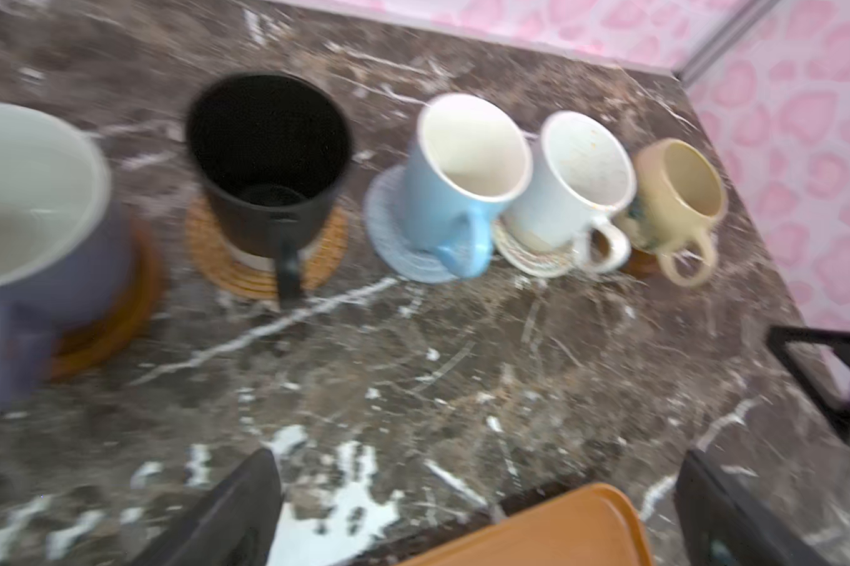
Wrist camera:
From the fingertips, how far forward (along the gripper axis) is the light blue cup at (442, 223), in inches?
8.2 in
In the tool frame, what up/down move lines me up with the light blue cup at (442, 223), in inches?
1.5 in down
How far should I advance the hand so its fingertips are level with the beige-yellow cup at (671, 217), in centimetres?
28.9 cm
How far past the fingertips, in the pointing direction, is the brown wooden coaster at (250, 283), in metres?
0.187 m
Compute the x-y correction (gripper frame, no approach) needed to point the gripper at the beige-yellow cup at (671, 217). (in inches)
7.3 in right and 2.9 in down
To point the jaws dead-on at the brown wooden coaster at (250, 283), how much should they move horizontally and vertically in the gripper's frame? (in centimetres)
15.2 cm left and 7.2 cm down
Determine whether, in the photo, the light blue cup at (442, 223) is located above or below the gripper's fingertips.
above
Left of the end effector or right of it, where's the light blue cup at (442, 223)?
left
